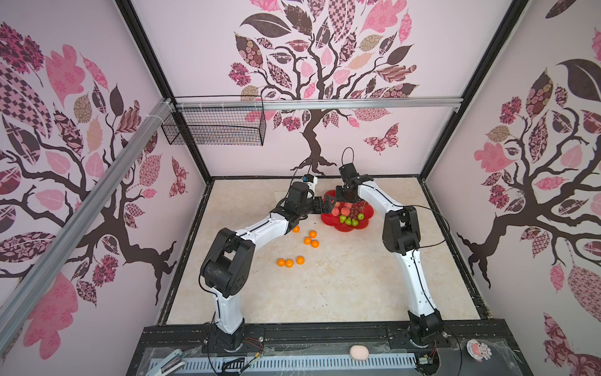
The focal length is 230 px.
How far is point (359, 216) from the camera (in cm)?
103.4
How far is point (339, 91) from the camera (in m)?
0.924
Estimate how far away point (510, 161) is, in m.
0.751
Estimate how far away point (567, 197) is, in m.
0.591
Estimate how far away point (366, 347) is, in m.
0.721
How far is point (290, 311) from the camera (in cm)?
81.6
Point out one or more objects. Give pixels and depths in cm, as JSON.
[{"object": "black wire basket", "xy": [182, 126], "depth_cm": 98.3}]
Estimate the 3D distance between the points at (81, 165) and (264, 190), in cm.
70.7
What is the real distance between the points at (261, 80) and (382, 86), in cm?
47.9
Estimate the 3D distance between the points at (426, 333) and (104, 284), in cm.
92.0
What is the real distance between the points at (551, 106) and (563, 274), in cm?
45.5
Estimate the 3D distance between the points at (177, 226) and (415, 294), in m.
0.936
